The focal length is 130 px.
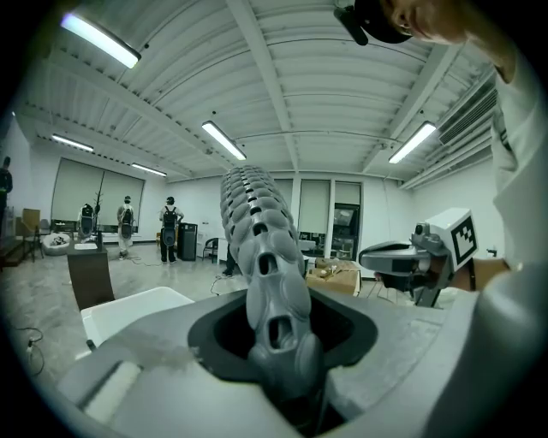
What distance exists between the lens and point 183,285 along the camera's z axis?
6.213 feet

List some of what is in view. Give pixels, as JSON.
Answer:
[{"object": "mat", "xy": [256, 239]}]

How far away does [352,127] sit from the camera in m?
1.675

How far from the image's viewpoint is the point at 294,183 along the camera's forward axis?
11.021 feet

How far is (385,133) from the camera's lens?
153.7 cm

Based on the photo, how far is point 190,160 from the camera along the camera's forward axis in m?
3.166

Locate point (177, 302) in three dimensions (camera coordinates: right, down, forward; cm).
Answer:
(-80.1, 64.5, 76.8)

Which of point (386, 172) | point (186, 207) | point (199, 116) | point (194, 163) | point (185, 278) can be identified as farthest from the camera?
point (186, 207)

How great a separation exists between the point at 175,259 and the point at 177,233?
77.8 cm

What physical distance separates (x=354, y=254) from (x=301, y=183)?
2.351 m

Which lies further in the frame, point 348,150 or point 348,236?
point 348,236

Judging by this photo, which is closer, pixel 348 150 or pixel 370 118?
pixel 370 118

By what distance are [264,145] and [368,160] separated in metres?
2.260

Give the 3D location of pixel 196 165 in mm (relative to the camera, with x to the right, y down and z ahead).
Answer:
(-2608, -1776, 3506)

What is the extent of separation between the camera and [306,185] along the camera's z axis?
338.3 cm

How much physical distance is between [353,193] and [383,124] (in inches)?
73.33

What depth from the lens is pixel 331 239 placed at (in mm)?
3140

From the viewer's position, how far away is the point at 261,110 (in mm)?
1591
